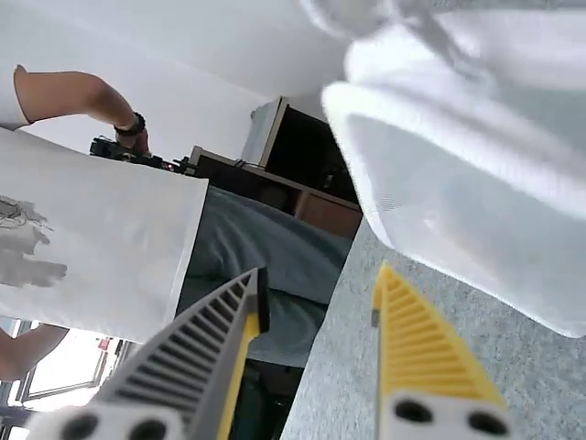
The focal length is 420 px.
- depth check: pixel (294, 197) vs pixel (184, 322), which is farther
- Pixel (294, 197), by depth.
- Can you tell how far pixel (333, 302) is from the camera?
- It's roughly 0.575 metres from the lens.
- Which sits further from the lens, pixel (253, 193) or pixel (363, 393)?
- Probably pixel (253, 193).
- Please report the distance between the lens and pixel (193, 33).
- Approximately 1.775 metres.
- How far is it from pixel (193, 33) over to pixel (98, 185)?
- Approximately 1.204 metres.
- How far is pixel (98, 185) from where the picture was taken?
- Roughly 0.808 metres from the viewpoint.
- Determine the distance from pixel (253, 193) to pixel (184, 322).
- Around 1.271 metres, point to point.
